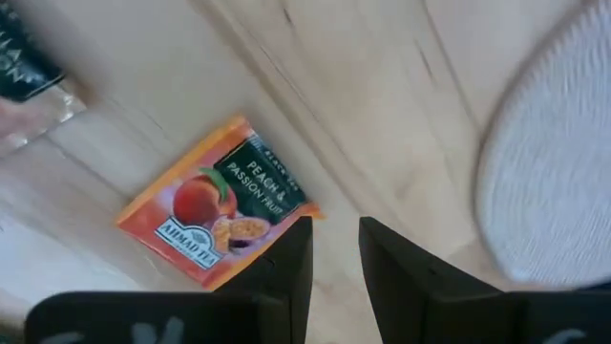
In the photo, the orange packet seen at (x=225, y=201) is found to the left of the gripper.
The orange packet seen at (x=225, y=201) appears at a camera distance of 14.0 cm.
